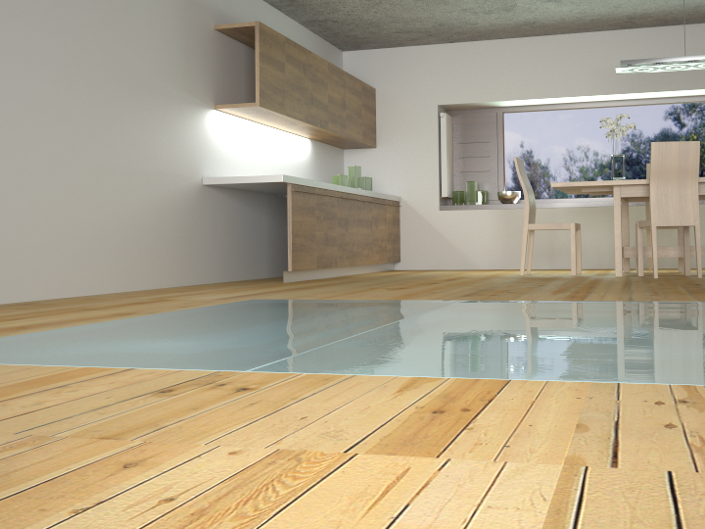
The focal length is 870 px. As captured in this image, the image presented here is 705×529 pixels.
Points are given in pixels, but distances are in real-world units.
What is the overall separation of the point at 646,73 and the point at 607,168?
1096 millimetres

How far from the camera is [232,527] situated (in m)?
0.88

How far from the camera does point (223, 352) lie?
231cm

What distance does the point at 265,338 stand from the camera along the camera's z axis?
8.65 feet

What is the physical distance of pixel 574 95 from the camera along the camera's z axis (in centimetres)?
884

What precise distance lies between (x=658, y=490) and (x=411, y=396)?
0.67m

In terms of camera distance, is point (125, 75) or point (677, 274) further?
point (677, 274)

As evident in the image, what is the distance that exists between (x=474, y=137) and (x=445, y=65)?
877 mm

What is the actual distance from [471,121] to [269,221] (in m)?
3.00

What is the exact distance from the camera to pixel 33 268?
4.76 meters

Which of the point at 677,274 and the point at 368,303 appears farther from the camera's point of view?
the point at 677,274

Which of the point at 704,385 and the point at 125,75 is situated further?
the point at 125,75

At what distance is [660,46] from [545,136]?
1.52m

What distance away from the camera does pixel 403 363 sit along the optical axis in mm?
2025

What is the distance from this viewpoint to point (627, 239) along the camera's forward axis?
7.64 metres

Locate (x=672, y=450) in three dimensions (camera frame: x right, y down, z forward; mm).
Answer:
(423, 245, 1149)

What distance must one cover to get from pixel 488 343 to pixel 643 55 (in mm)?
7122

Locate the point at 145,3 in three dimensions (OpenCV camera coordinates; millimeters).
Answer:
(-1387, -1748, 5779)

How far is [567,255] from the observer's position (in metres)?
8.91

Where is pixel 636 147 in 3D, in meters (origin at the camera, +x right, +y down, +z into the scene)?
(3.02, -1.24, 9.06)

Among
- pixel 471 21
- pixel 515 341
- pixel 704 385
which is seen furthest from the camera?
pixel 471 21

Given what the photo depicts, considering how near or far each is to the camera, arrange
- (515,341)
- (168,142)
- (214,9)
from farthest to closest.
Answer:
(214,9) > (168,142) > (515,341)

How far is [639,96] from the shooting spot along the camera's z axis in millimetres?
8838
